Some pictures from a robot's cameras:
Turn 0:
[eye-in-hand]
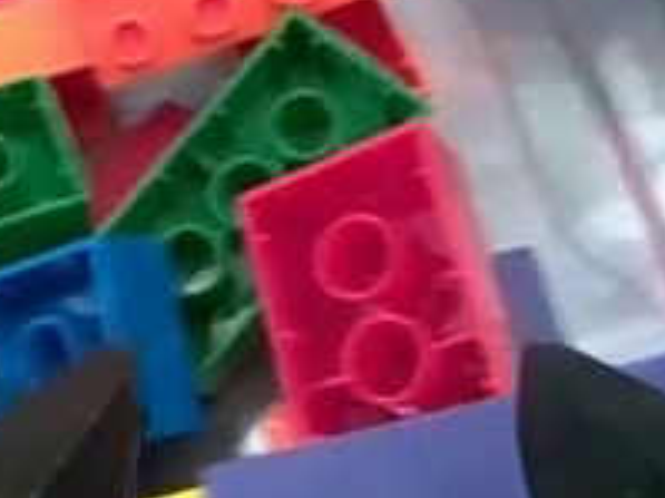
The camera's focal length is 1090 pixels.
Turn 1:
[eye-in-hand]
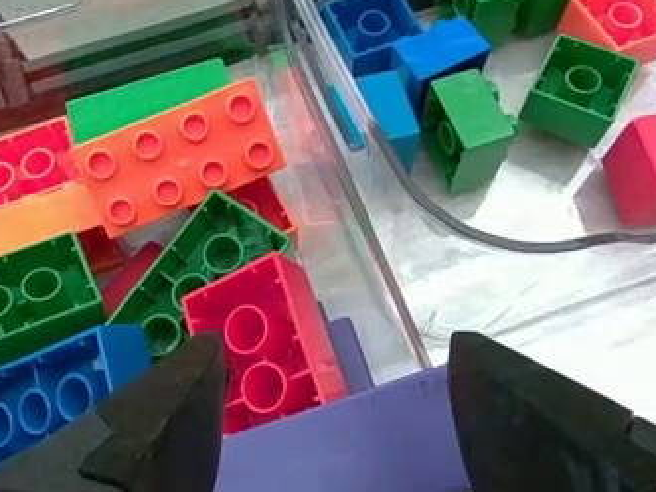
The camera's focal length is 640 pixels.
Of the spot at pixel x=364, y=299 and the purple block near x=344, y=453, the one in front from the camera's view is the purple block near x=344, y=453.
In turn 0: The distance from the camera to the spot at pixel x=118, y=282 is 16.5 centimeters.
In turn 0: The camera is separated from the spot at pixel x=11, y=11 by 21.7 centimeters.
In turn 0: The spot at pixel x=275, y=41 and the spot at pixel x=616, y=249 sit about 8.7 centimeters from each other.
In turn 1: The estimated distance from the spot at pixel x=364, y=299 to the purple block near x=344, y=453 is 11.3 centimeters.
